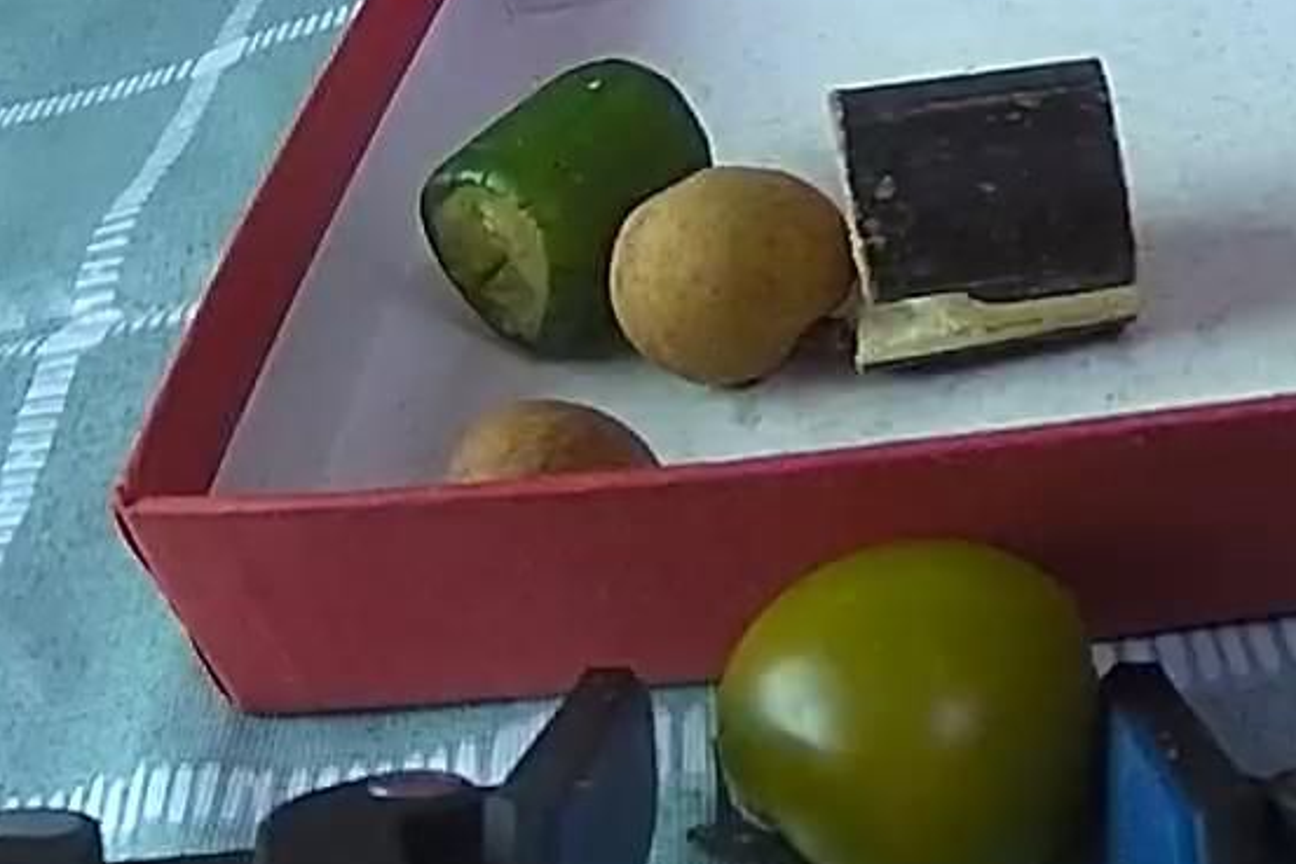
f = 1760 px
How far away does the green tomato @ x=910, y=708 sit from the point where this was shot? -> About 14.0 centimeters.
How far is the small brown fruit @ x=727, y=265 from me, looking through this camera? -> About 21.2 centimeters.
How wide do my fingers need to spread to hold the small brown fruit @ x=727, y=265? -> About 3.0 centimeters.
